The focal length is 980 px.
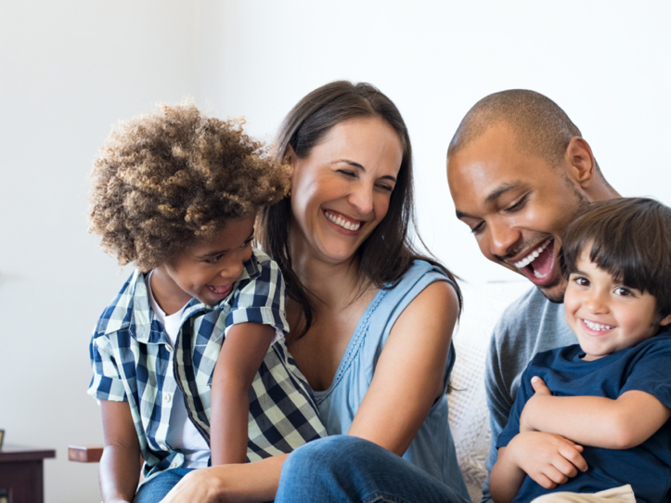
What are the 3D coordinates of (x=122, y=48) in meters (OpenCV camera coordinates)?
(-0.75, -0.71, 3.49)

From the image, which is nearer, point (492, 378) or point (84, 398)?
point (492, 378)

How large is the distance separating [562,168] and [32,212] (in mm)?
2222

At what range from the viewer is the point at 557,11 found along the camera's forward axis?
2052 millimetres

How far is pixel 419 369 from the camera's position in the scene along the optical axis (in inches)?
55.2

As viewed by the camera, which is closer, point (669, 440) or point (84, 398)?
point (669, 440)

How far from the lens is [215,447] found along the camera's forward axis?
4.40ft

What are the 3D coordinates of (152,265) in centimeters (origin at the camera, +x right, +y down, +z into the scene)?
(-27, 2, 143)

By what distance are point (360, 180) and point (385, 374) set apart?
33cm

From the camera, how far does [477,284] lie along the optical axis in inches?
80.2

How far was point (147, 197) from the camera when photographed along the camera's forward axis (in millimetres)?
1358

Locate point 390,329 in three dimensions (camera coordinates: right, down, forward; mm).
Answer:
(84, 121, 1498)

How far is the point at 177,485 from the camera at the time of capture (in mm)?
1211

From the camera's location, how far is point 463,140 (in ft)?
4.95

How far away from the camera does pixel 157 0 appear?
358cm

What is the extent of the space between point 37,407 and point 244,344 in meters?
2.05

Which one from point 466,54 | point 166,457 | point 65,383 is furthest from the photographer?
point 65,383

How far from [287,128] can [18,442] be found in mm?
1982

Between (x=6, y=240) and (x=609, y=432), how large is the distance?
2.53 metres

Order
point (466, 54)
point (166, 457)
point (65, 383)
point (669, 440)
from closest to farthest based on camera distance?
point (669, 440) → point (166, 457) → point (466, 54) → point (65, 383)

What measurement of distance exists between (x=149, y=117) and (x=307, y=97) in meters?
0.31

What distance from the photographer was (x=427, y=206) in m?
2.46

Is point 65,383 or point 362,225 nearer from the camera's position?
point 362,225
